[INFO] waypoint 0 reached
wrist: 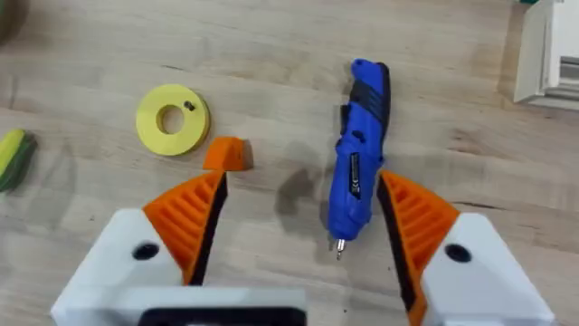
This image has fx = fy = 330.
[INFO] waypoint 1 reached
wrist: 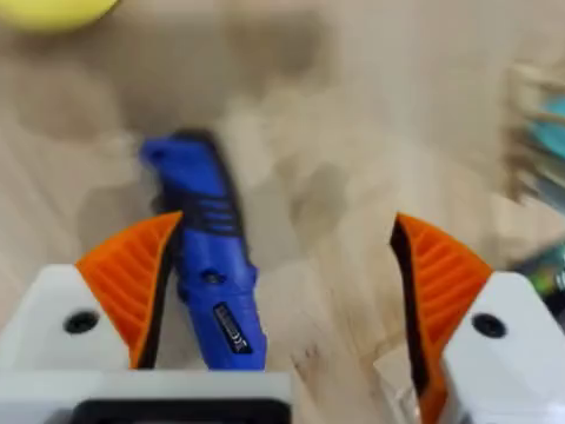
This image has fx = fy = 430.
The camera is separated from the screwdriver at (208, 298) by 27.9 centimetres.
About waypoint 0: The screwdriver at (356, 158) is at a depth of 35.8 centimetres.
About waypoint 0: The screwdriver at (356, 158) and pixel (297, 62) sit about 14.7 centimetres from each other.
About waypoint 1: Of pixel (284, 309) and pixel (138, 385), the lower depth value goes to pixel (138, 385).
